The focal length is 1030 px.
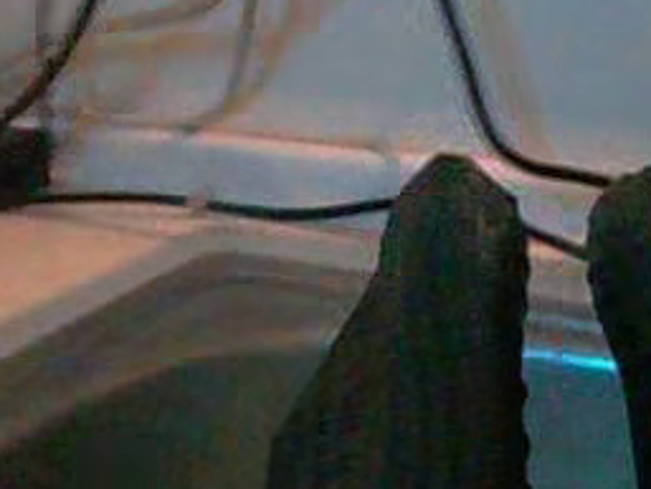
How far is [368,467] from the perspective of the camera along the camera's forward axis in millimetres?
63

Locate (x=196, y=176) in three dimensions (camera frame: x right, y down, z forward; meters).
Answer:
(-0.065, -0.036, 0.531)

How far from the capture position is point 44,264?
467 millimetres

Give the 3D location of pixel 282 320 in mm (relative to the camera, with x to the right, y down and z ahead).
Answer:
(-16, 29, 408)

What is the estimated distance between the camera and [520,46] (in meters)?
0.439

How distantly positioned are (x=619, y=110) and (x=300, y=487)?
392mm

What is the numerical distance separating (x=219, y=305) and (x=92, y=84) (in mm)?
204

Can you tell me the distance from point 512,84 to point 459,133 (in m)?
0.035

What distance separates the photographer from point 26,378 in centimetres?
36.0

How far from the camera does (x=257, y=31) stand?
1.678 feet

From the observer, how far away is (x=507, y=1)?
434 millimetres

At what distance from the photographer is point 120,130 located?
0.564 meters

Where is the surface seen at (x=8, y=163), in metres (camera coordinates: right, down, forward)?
(-0.161, -0.043, 0.548)

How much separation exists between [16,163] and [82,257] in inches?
4.20

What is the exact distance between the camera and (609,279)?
0.087 metres

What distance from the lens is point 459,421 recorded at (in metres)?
0.065

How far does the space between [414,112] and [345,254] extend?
7.8cm
